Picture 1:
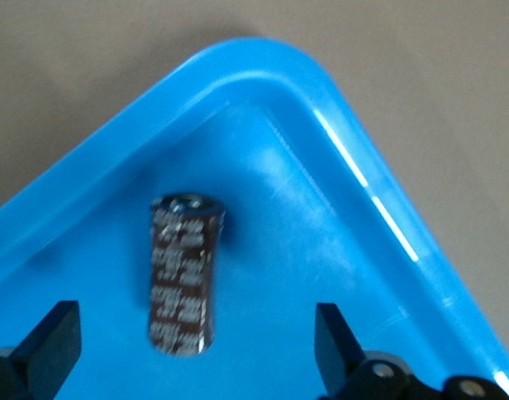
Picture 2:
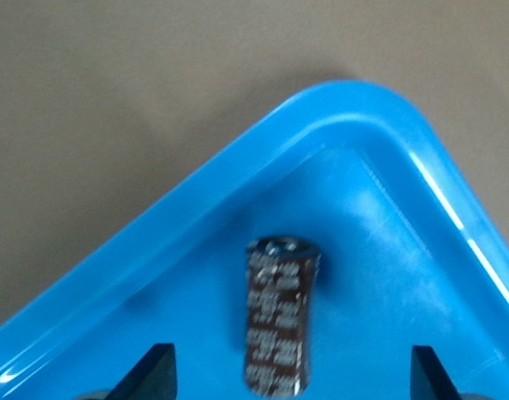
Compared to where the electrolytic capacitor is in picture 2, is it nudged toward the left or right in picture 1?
left
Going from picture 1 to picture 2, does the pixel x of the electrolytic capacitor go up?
yes
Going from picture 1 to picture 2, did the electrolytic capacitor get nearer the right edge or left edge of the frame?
right edge
